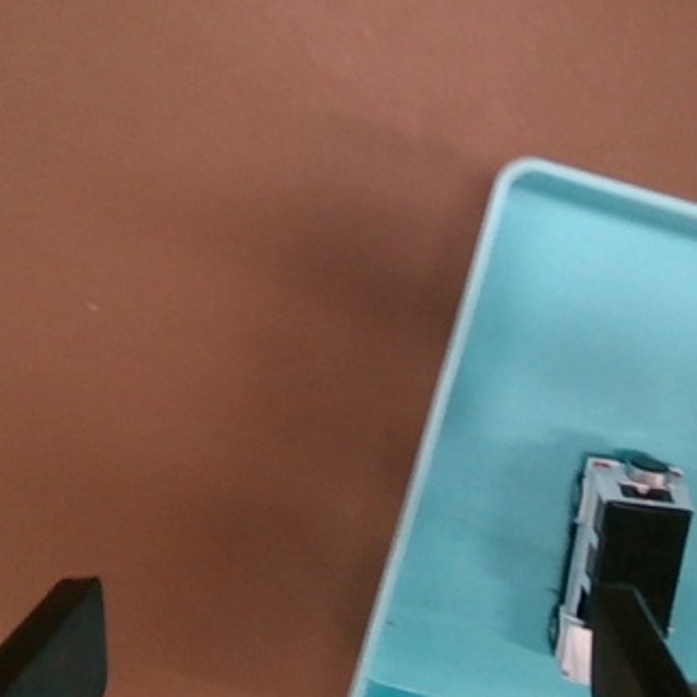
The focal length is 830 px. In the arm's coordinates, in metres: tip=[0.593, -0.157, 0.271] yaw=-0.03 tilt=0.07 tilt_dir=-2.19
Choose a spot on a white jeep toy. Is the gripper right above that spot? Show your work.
White jeep toy: at (631, 537)
Going straight down, the gripper lands at: (406, 324)
Error right in the image ≈ 0.107 m
Error up in the image ≈ -0.090 m
Image right, in the arm's axes = (cos(yaw), sin(yaw)) = (cos(-0.03), sin(-0.03)) = (1.000, -0.030)
Image up, in the arm's axes = (-sin(yaw), cos(yaw)) = (0.030, 1.000)
Move = error right × image right + error up × image up = 0.107 × (1.000, -0.030) + (-0.090) × (0.030, 1.000) = (0.104, -0.093) m
Target = tip + move = (0.593, -0.157) + (0.104, -0.093) = (0.697, -0.250) m
Distance to move = √(0.104² + (-0.093)²) = 0.140 m
Lined up (within 0.02 m)? 0.140 ≥ 0.02, so no
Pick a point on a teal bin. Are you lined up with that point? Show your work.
Teal bin: at (685, 324)
Going straight down, the gripper lands at: (406, 324)
Error right in the image ≈ 0.144 m
Error up in the image ≈ -0.001 m
Image right, in the arm's axes = (cos(yaw), sin(yaw)) = (cos(-0.03), sin(-0.03)) = (1.000, -0.030)
Image up, in the arm's axes = (-sin(yaw), cos(yaw)) = (0.030, 1.000)
Move = error right × image right + error up × image up = 0.144 × (1.000, -0.030) + (-0.001) × (0.030, 1.000) = (0.144, -0.005) m
Target = tip + move = (0.593, -0.157) + (0.144, -0.005) = (0.737, -0.162) m
Distance to move = √(0.144² + (-0.005)²) = 0.144 m
Lined up (within 0.02 m)? 0.144 ≥ 0.02, so no
